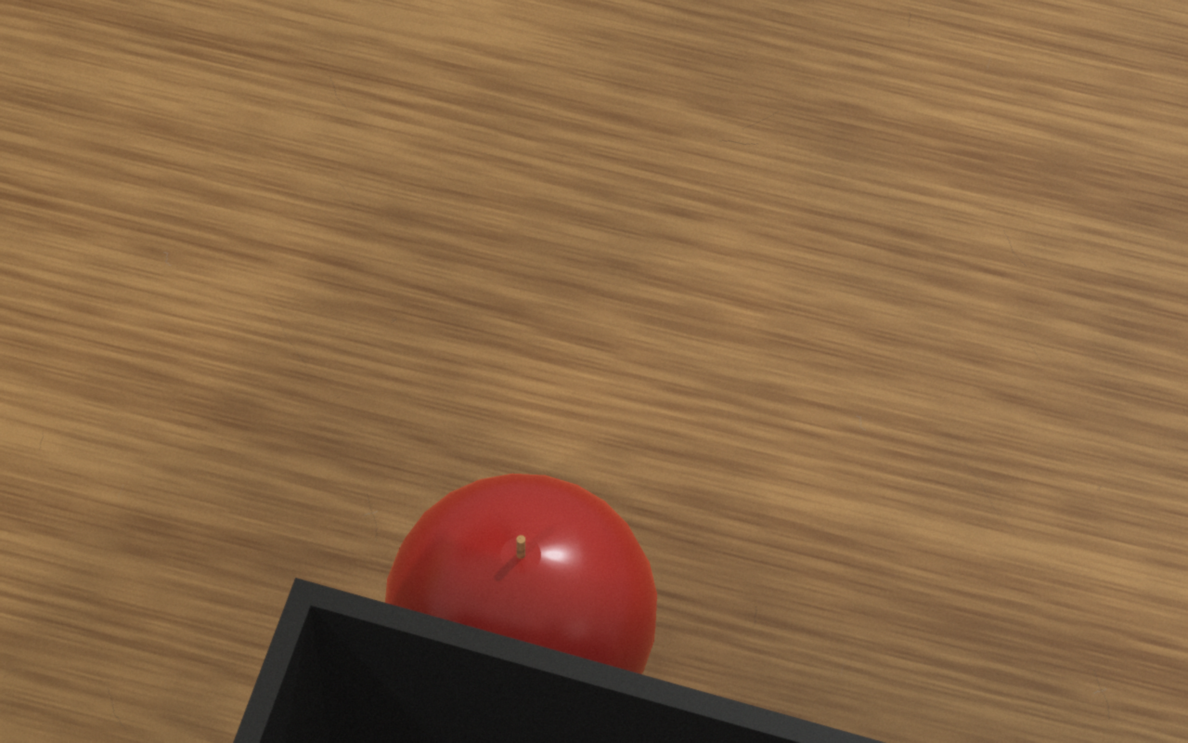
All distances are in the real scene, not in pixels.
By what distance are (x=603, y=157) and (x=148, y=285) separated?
15.7cm

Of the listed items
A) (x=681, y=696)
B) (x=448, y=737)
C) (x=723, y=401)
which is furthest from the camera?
(x=723, y=401)

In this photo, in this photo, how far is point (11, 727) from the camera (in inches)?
38.27

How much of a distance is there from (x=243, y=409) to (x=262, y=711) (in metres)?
0.20

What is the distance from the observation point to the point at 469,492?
0.94m

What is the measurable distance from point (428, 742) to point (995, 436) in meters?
0.22

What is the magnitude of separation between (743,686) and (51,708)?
211 millimetres

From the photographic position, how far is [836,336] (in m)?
1.04

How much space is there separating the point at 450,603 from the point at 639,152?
0.22 metres

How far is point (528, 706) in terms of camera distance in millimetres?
878

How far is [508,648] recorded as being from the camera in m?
0.86

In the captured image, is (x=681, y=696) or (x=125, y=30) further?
(x=125, y=30)

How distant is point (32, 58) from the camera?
1090 mm

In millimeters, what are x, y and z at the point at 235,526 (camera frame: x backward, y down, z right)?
(-1006, 48, -112)

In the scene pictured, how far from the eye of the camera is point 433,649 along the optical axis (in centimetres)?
86.4

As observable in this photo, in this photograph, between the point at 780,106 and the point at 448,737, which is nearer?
the point at 448,737

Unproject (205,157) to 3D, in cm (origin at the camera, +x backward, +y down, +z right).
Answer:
(-107.2, -7.1, -13.0)

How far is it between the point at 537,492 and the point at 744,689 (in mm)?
99

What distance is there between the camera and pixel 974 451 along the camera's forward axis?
102.4 centimetres

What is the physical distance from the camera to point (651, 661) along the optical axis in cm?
98.7

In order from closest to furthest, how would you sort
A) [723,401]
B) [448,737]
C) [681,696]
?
[681,696] → [448,737] → [723,401]

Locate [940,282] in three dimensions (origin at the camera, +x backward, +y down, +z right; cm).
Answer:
(-105.4, -2.9, 11.4)

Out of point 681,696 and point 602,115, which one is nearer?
point 681,696
